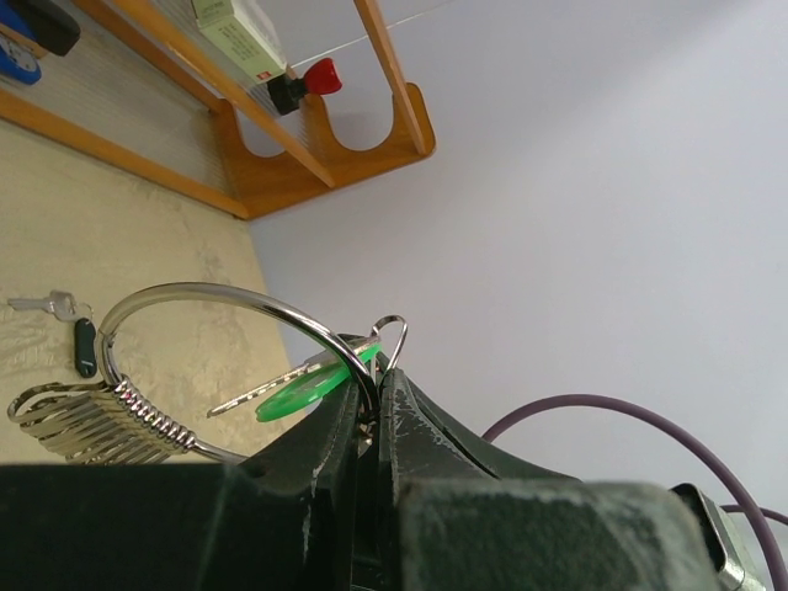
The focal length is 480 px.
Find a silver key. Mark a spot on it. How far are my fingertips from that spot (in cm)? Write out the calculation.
Where the fingertips would meet: at (373, 380), depth ≈ 14.8 cm
Silver key: at (62, 304), depth ≈ 36.7 cm
Ahead = object depth − fingertip depth = 36.7 − 14.8 = 21.9 cm
Right of the fingertips ≈ -25.4 cm
Down from the fingertips ≈ -2.1 cm
Total distance = √(ahead² + right² + down²) = √(21.9² + (-25.4)² + (-2.1)²) = 33.6 cm
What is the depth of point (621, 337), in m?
0.696
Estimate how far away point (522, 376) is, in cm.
71.6
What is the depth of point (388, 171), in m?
0.670
